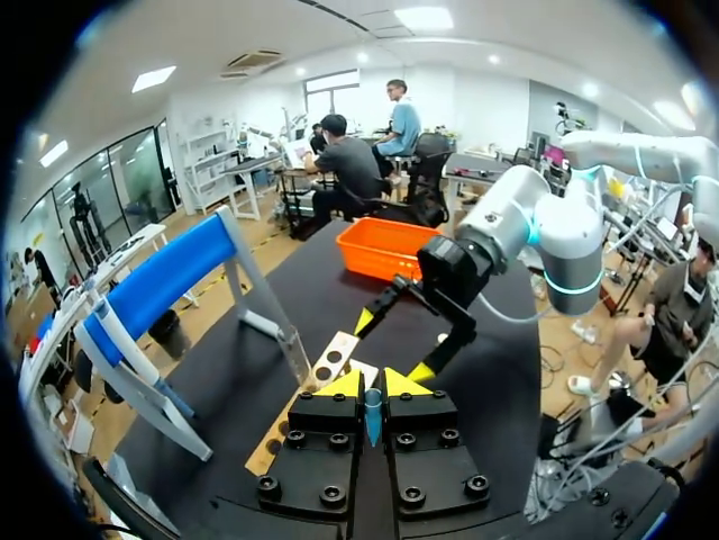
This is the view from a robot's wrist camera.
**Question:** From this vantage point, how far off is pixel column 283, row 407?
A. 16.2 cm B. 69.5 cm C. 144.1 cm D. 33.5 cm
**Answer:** D

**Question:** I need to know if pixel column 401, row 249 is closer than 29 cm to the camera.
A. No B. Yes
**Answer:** A

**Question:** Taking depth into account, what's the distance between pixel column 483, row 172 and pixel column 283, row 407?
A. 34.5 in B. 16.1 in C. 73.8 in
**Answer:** C

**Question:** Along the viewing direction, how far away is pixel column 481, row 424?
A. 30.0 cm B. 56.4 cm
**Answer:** A

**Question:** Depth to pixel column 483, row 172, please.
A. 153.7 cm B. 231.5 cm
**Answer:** A

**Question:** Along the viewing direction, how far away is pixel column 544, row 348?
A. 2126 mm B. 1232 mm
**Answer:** B

